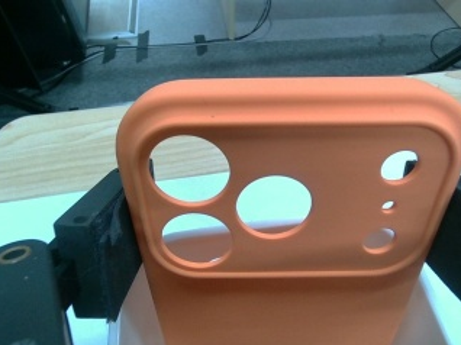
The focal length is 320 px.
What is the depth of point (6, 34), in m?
0.865
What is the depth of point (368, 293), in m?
0.080
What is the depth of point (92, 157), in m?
0.261
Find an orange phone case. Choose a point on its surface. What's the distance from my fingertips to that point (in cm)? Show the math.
Where the fingertips would meet: at (272, 179), depth ≈ 11.2 cm
Orange phone case: at (303, 289), depth ≈ 7.9 cm
Forward = object depth - fingertip depth = 7.9 - 11.2 = -3.3 cm
Right of the fingertips ≈ 0.5 cm
Down from the fingertips ≈ 2.7 cm
Distance = √(forward² + right² + down²) = √((-3.3)² + 0.5² + 2.7²) = 4.3 cm
